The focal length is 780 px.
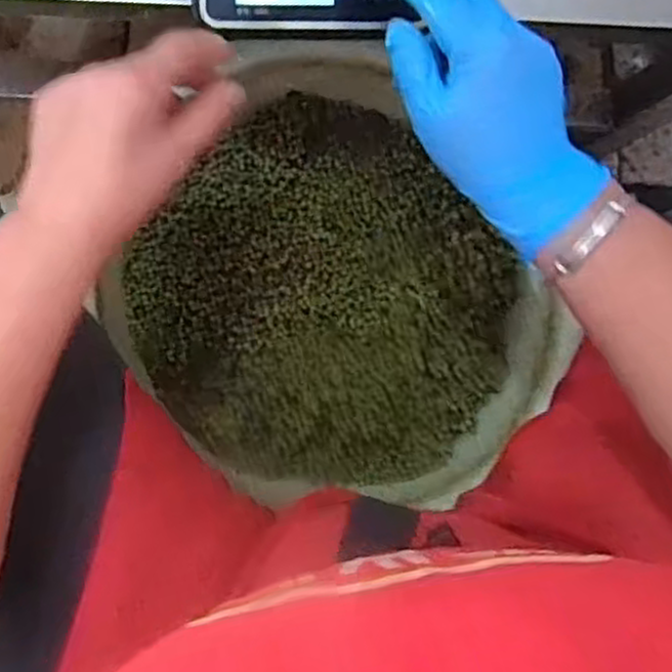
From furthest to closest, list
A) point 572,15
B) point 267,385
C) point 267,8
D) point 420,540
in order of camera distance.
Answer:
point 267,385
point 572,15
point 267,8
point 420,540

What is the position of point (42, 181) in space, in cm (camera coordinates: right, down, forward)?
(-13.8, -7.2, 34.7)

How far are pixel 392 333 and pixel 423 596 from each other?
14.50 inches

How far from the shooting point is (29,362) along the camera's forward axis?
334 mm

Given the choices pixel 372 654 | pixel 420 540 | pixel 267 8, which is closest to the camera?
pixel 372 654

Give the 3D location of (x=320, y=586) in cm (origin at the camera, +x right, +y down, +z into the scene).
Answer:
(-0.8, 8.7, 30.1)

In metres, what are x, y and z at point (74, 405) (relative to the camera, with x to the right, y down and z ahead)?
(-0.151, 0.040, 0.445)

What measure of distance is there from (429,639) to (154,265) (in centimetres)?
42.8

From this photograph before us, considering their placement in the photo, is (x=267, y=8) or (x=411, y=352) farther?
(x=411, y=352)

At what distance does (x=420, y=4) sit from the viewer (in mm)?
378

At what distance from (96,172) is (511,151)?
0.196 metres

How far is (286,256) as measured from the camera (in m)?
0.624

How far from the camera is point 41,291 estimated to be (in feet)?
1.079

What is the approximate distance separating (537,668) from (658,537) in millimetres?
245

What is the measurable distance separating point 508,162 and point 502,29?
0.064 m

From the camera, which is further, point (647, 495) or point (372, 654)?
point (647, 495)

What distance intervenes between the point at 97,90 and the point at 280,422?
0.344 meters

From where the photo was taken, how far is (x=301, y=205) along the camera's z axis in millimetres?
641

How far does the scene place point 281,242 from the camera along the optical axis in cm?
62.5

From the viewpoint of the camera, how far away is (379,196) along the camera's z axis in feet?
2.158

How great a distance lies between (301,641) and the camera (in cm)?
27.3

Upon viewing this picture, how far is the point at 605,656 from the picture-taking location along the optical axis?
0.253 metres

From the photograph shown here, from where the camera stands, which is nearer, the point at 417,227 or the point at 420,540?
the point at 420,540
